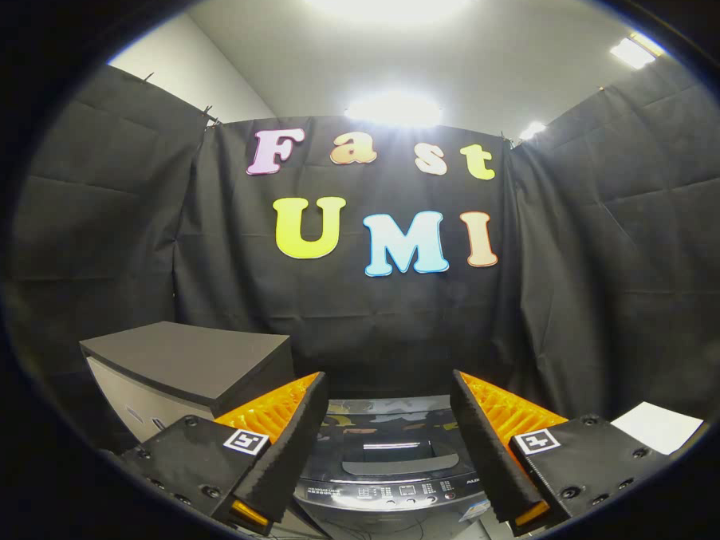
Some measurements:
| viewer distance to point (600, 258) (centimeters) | 60.7 |
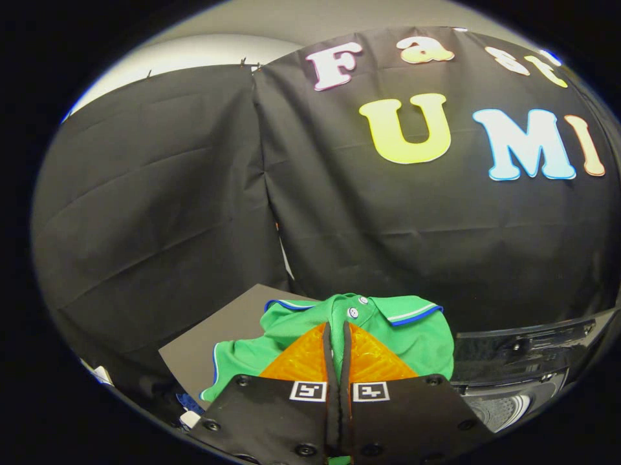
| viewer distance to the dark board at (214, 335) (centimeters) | 29.7 |
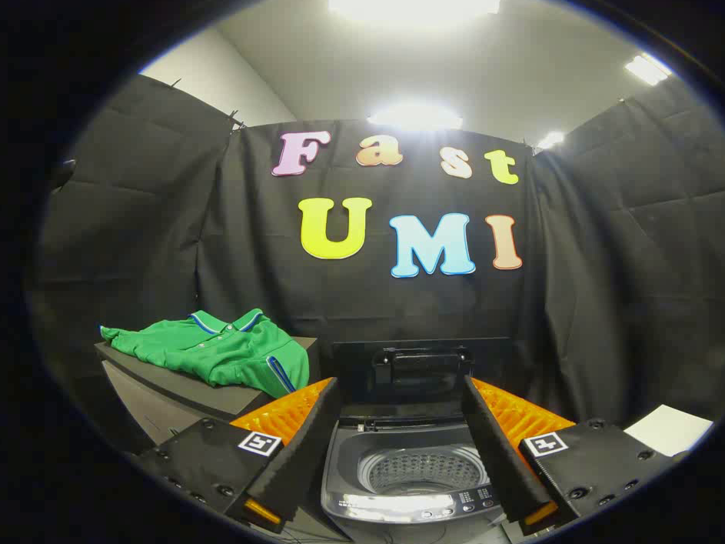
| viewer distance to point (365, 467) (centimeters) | 36.6 |
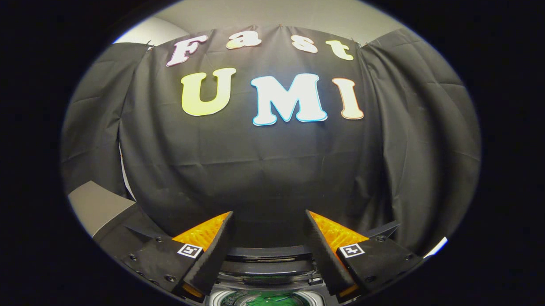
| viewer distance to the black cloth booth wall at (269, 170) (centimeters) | 67.7 |
